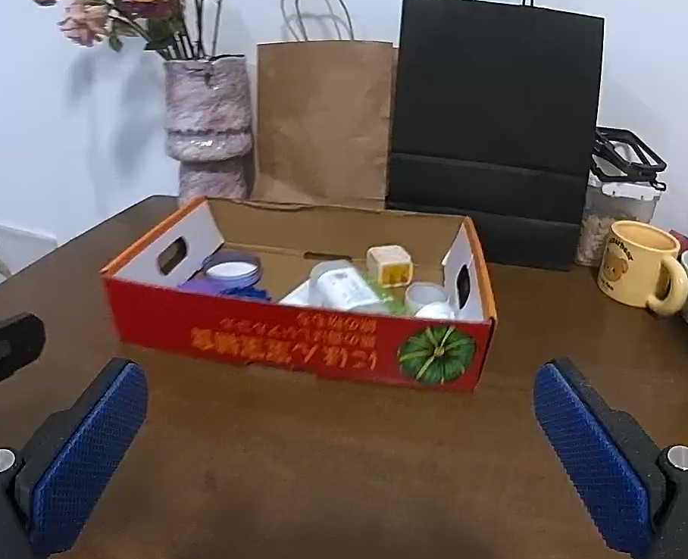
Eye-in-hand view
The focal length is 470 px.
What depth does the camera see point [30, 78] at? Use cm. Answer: 76.7 cm.
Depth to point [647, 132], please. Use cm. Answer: 55.5 cm.
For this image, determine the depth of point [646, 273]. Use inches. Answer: 17.9 in.
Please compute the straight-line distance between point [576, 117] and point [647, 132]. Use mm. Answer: 189 mm.
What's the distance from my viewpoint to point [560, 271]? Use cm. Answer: 56.0 cm.
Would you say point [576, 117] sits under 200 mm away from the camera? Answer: Nope.
